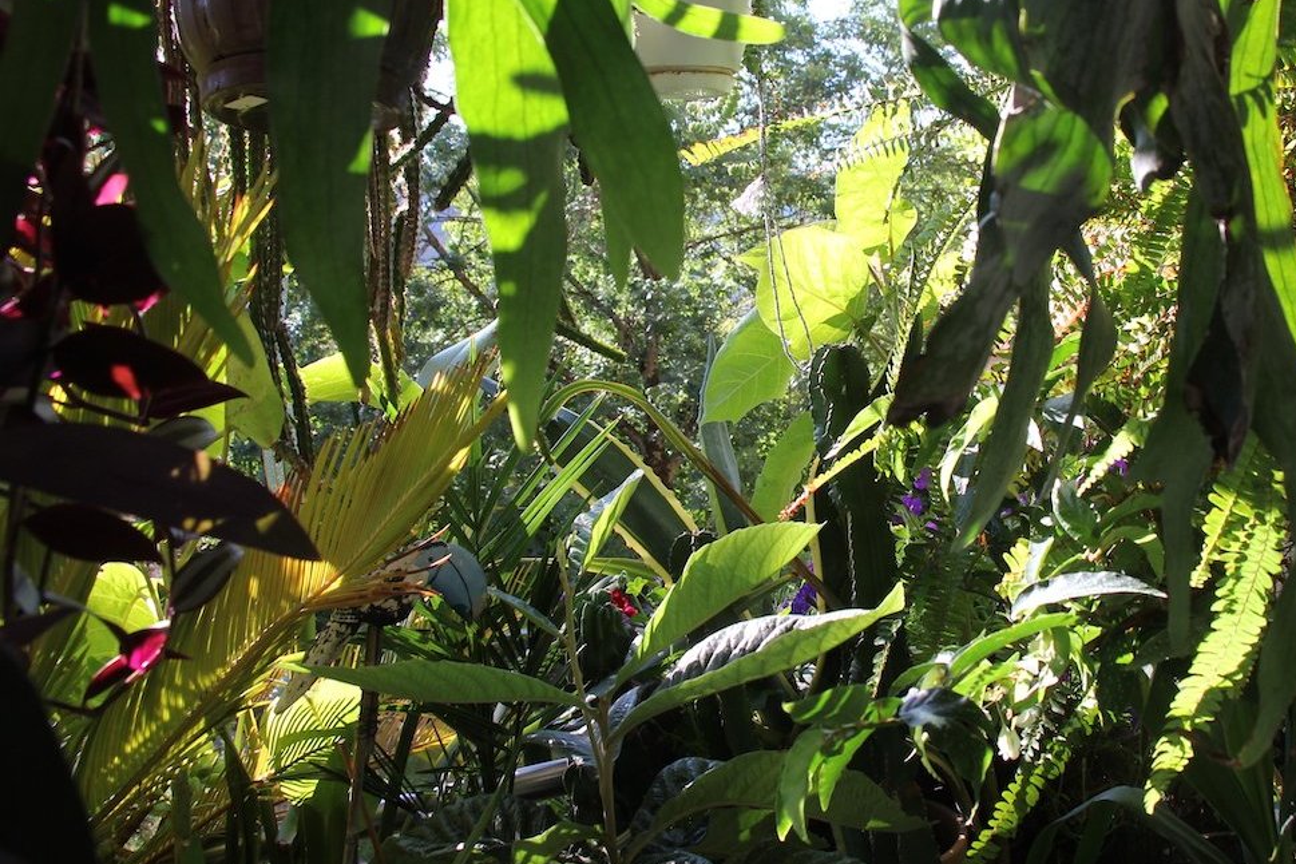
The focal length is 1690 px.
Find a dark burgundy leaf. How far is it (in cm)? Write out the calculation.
Position in the image: (137, 371)
Edge pixels: (56, 345), (242, 396)
Size in the image = √((242 - 56)² + (396 - 345)²) = 193 px
True size ≈ 8.4 cm
Distance from the camera = focal length × true size / size in the image = 1690 × 8.4 / 193 = 73.6 cm
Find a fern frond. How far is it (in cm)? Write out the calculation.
Position in the image: (1229, 613)
Edge pixels: (1156, 803), (1265, 456)
Size in the image = √((1265 - 1156)² + (803 - 456)²) = 364 px
True size ≈ 25.4 cm
Distance from the camera = focal length × true size / size in the image = 1690 × 25.4 / 364 = 117.9 cm
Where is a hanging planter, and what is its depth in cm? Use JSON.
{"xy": [693, 51], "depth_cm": 256.4}
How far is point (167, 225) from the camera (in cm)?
68.5
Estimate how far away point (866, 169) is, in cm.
180.5
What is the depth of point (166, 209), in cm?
68.4
